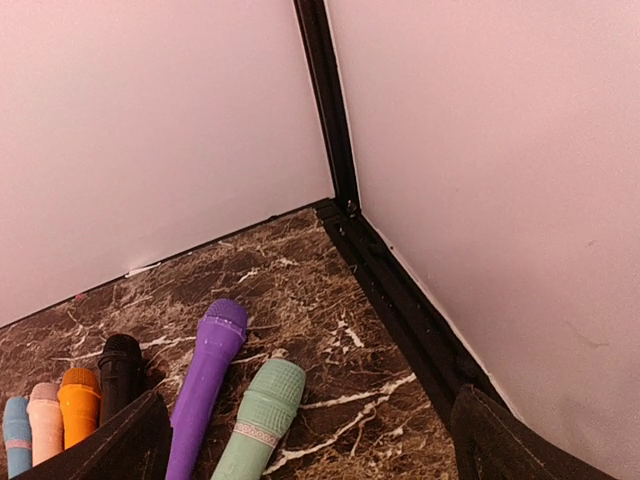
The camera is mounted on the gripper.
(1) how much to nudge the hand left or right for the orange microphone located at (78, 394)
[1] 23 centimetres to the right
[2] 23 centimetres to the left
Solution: 2
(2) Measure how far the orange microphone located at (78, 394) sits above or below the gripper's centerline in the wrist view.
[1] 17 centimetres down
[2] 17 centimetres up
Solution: 1
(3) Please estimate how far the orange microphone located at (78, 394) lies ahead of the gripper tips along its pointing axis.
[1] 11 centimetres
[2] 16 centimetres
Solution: 1
